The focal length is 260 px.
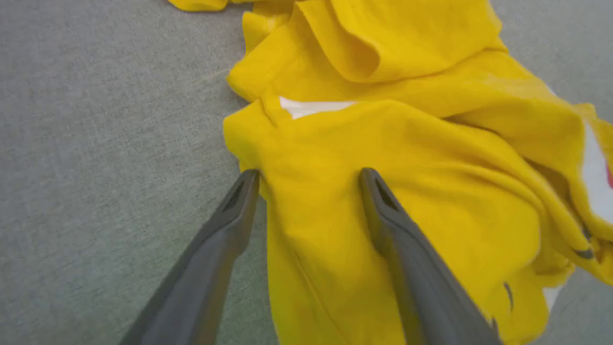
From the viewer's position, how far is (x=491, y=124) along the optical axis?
0.373ft

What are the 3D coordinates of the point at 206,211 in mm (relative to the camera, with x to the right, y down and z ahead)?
(-44, 17, 112)

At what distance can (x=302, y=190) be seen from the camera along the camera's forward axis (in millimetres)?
100

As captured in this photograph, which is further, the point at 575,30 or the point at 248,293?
the point at 575,30

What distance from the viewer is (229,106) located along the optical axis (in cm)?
12.5

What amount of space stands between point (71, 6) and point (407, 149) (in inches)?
7.21

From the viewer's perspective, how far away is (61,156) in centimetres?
10.4

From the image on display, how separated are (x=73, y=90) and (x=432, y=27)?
6.77 inches

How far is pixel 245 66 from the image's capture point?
123mm

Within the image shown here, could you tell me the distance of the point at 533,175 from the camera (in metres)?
0.103

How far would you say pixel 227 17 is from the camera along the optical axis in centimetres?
13.9

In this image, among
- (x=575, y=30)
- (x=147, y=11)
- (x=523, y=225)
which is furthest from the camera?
(x=575, y=30)

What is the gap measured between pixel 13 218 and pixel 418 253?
14.8cm

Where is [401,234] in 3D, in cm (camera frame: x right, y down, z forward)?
(2.8, 1.8, 7.8)

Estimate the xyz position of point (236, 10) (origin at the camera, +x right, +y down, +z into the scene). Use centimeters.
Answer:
(-4.0, -9.3, 14.1)

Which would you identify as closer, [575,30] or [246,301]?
[246,301]

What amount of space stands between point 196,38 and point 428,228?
0.144 m

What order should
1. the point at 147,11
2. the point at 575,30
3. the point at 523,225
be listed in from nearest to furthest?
the point at 523,225 < the point at 147,11 < the point at 575,30

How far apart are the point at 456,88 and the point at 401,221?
0.070m

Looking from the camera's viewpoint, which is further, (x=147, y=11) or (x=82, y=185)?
(x=147, y=11)

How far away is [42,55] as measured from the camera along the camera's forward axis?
11.2 cm

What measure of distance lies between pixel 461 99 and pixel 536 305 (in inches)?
4.14

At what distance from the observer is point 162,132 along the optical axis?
0.116m
